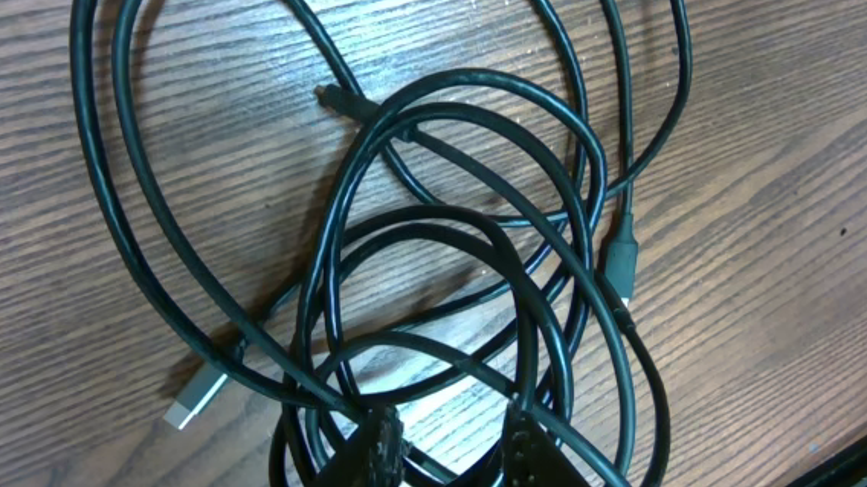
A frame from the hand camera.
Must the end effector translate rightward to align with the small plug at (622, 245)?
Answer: yes
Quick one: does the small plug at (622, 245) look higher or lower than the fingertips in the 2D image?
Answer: higher
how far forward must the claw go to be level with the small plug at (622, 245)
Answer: approximately 123 millimetres
